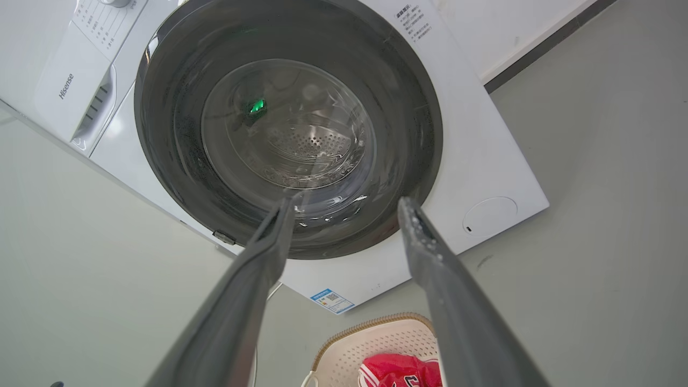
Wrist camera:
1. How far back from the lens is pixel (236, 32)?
33.4 cm.
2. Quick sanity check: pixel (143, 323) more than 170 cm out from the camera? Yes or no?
No.
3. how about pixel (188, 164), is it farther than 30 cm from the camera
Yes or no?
Yes.
